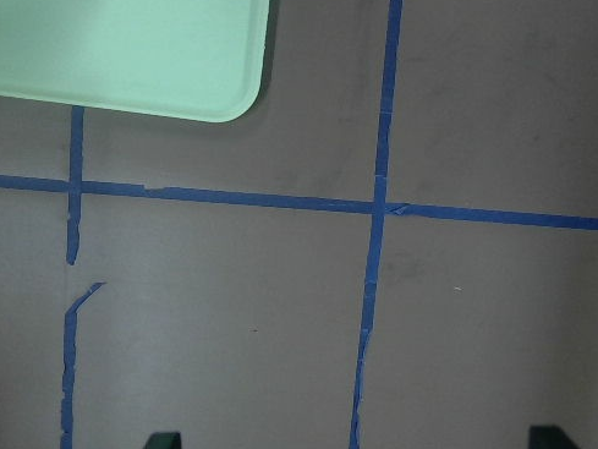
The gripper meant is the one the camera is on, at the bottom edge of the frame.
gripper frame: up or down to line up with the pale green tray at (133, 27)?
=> up
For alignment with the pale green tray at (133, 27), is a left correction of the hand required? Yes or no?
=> yes
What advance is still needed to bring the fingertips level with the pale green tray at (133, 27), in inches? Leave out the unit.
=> 11.7
